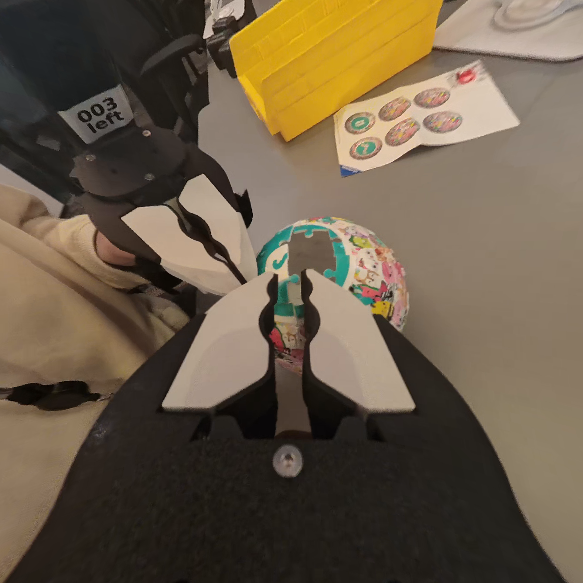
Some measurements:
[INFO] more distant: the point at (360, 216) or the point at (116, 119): The point at (360, 216).
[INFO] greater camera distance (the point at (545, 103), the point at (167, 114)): The point at (167, 114).
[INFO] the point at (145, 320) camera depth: 32.9 centimetres.
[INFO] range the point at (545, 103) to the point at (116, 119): 44.4 centimetres.
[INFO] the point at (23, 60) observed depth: 10.9 centimetres.
